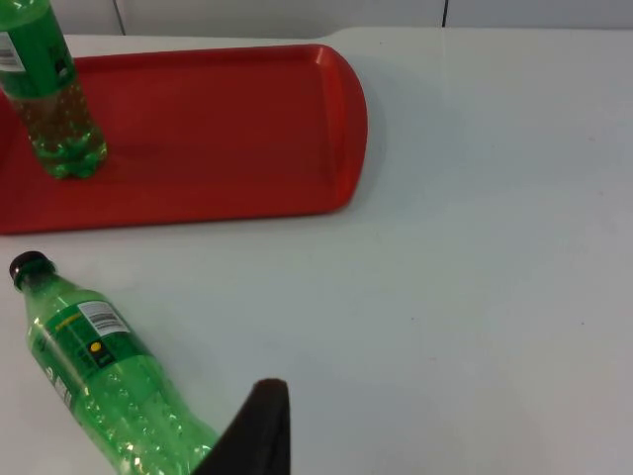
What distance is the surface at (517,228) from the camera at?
Somewhere near 0.51 m.
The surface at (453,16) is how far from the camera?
0.70 m or so.
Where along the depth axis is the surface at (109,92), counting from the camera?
0.65 m, roughly.
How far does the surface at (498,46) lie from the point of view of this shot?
Somewhere near 0.68 m.
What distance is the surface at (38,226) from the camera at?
Approximately 0.52 m.
